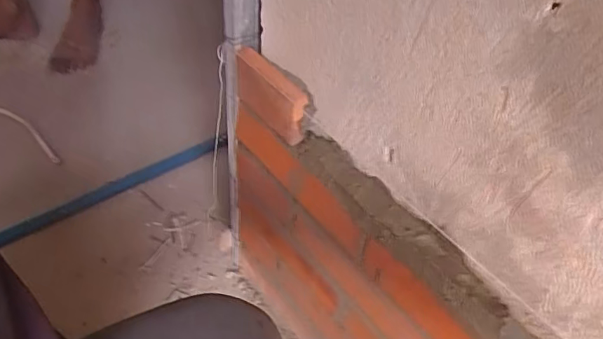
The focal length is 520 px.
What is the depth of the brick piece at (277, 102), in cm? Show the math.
Edges: (241, 46), (296, 144)
Real size ~ 12.1 cm
Size in pixels = sqrt((296 - 241)**2 + (144 - 46)**2) = 112 px
Distance = focal length * real size / size in pixels = 520 * 12.1 / 112 = 56.2 cm
